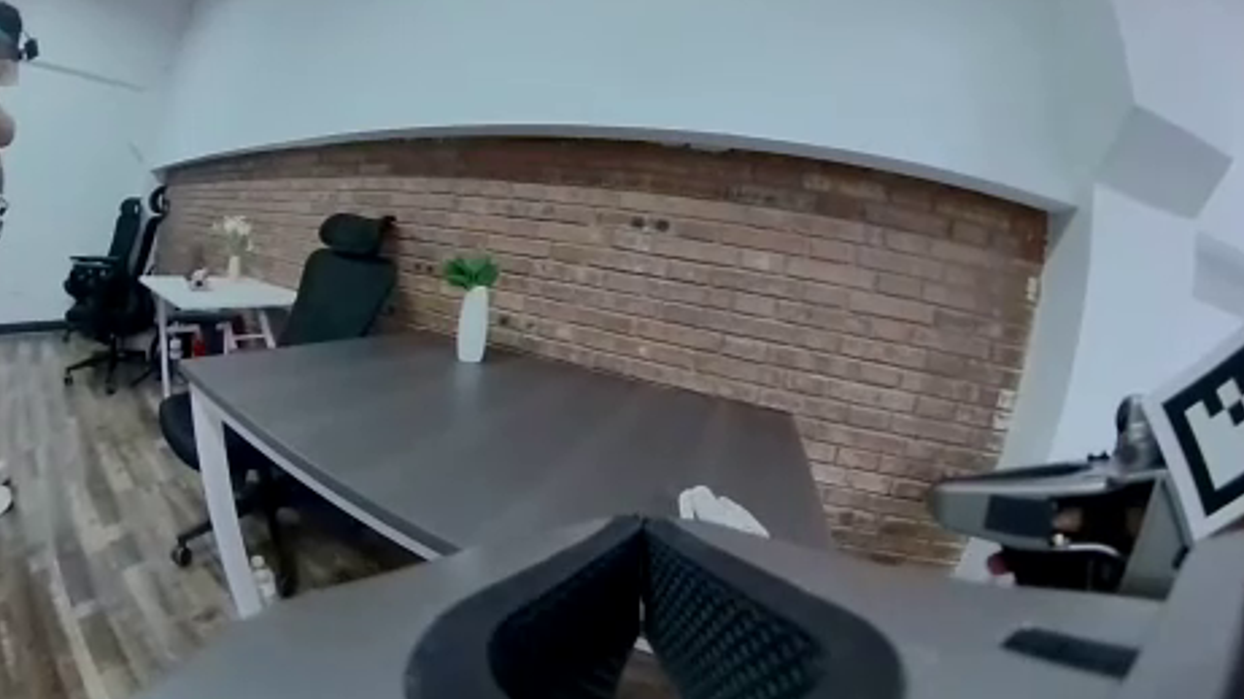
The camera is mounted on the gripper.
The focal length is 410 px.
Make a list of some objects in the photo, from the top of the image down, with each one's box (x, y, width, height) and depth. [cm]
- black office chair: [159, 213, 238, 383], 126.9 cm
- white vase with plant: [443, 256, 56, 106], 101.5 cm
- crumpled white cloth: [677, 486, 92, 51], 46.2 cm

